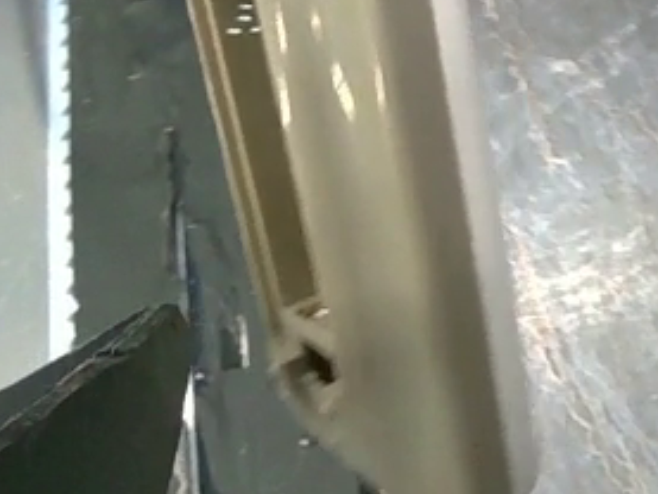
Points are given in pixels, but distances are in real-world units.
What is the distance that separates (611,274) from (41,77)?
266 mm

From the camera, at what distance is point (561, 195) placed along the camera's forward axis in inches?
12.33

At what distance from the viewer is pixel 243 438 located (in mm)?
353

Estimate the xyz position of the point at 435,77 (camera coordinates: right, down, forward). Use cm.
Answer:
(1.1, -1.7, 10.3)

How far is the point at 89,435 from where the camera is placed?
11.5cm

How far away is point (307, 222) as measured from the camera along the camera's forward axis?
12.4cm

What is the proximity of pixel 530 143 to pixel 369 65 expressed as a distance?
228 millimetres

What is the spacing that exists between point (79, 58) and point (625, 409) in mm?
270

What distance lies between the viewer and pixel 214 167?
385 mm

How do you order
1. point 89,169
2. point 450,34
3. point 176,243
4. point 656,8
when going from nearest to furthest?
point 450,34 → point 656,8 → point 176,243 → point 89,169

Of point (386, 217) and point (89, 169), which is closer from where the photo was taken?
point (386, 217)

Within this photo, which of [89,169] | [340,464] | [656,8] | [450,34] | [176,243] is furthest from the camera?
[89,169]

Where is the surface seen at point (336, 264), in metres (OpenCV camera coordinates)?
(0.001, 0.002, 0.122)

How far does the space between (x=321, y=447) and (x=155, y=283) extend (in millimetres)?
95

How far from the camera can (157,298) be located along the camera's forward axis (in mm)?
386

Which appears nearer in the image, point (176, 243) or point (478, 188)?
point (478, 188)

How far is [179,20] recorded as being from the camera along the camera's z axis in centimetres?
40.8

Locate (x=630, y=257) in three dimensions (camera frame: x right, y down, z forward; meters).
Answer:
(0.090, 0.003, 0.297)

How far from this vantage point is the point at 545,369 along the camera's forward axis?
0.30 m

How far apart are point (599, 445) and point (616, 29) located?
0.13m

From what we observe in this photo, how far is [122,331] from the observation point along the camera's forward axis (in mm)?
134

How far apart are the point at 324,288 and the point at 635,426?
188 millimetres
